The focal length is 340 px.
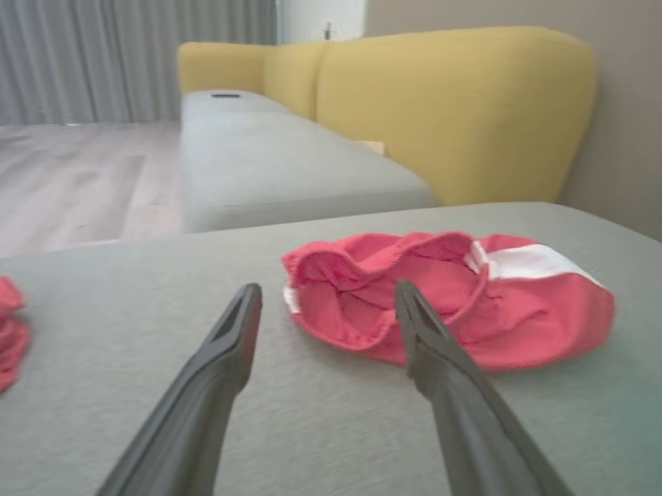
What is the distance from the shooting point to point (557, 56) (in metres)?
0.69

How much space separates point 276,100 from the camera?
229.1 cm

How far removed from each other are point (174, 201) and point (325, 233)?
1303 millimetres

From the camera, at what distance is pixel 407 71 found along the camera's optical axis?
956 millimetres

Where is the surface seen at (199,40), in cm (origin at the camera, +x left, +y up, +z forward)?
(124.4, 197.3, 320.1)

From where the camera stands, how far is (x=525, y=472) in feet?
0.17

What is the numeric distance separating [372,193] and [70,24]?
3562mm

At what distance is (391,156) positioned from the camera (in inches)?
41.82

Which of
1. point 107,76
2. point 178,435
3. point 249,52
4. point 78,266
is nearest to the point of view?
point 178,435

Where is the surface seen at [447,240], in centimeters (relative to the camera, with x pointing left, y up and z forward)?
(-9.6, 0.6, 27.8)

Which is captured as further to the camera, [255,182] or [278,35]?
[278,35]

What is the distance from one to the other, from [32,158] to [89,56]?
1.49 m

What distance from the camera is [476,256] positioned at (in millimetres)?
263

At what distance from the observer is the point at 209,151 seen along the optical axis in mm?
898

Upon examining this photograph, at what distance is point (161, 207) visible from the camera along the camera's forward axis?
4.776ft

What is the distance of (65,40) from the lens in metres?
2.82

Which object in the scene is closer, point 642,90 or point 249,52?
point 642,90

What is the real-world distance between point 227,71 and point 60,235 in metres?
1.94

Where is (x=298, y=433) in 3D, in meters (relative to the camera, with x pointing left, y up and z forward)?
(0.020, -0.113, 0.199)

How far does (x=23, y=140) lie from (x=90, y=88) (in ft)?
3.00

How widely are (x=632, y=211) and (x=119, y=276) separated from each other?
39.31 inches

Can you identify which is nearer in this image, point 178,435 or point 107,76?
point 178,435

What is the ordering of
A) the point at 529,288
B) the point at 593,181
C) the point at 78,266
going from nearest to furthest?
the point at 529,288
the point at 78,266
the point at 593,181
